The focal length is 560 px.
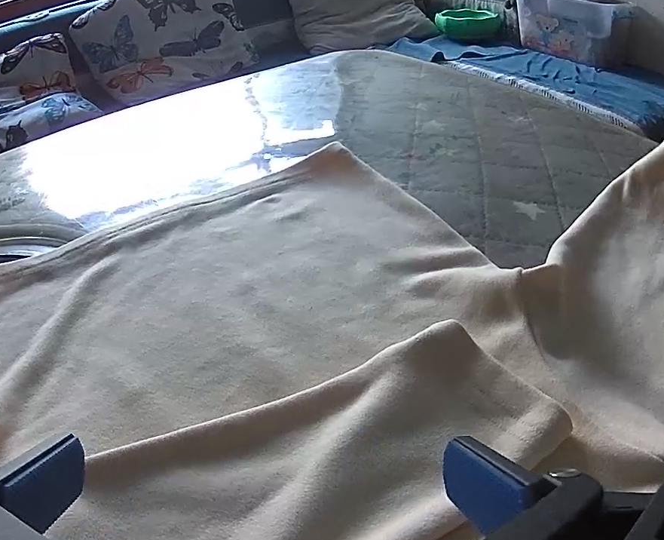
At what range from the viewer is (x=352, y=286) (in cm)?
28.4

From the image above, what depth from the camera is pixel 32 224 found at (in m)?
0.38

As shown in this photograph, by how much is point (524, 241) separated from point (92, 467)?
26.2 cm

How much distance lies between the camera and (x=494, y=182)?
38.7 centimetres

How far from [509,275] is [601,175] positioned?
0.20 m

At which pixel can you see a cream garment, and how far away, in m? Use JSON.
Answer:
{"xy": [232, 317], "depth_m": 0.268}

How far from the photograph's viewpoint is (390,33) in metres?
2.15

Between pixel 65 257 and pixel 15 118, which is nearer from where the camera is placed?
pixel 65 257

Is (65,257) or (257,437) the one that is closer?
(257,437)

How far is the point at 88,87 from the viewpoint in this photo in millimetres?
1762

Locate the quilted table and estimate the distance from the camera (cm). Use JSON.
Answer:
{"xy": [488, 136], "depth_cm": 46.1}

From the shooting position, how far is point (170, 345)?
25.4 centimetres

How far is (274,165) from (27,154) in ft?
0.94

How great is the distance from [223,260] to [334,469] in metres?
0.16

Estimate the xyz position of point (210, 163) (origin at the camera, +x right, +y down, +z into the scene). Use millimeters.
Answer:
(-97, -88, 444)

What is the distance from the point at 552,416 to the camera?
191mm

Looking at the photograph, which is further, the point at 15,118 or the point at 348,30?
the point at 348,30

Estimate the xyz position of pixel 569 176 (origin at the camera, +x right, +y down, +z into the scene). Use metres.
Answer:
(0.181, -0.071, 0.394)

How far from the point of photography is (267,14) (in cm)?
212.3
